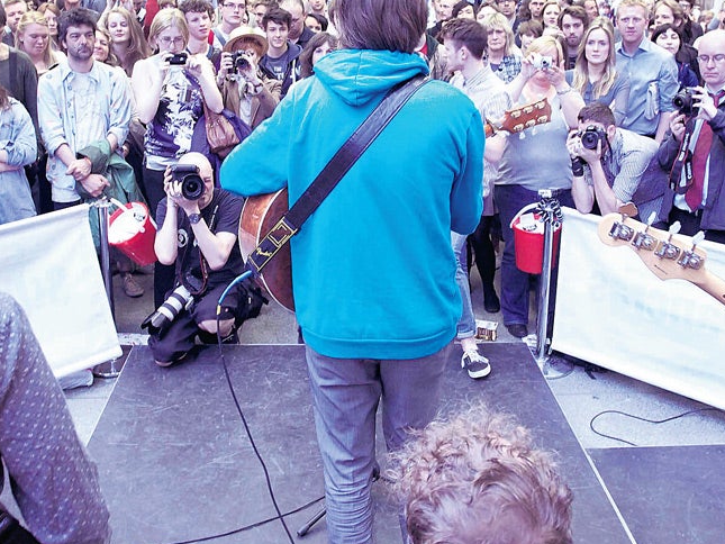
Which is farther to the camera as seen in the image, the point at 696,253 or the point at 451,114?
the point at 696,253

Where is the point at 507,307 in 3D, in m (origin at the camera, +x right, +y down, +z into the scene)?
(0.83, 0.20, 4.91)

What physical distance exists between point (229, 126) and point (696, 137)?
90.9 inches

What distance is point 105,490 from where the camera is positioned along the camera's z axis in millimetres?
3306

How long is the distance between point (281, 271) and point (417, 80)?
66cm

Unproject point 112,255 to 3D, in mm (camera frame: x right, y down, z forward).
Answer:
(-1633, -109, 5647)

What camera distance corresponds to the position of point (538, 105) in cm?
390

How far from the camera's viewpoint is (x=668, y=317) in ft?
13.1

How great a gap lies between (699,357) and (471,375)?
107 cm

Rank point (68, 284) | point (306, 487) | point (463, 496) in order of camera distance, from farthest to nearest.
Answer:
point (68, 284) → point (306, 487) → point (463, 496)

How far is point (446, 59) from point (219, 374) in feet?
6.35

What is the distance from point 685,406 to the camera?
4091mm

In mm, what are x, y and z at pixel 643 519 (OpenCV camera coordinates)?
(1033, 910, 3167)

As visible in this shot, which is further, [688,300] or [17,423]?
[688,300]

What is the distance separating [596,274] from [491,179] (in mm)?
832

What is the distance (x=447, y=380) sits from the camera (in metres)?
4.28

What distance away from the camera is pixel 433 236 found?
2169 millimetres

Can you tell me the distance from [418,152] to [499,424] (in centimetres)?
86

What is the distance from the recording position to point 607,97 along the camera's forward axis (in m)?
4.78

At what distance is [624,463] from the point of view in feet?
11.7

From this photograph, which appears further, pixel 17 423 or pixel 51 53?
pixel 51 53

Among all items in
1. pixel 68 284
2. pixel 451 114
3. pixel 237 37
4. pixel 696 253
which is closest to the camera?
pixel 451 114

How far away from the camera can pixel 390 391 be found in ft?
7.70
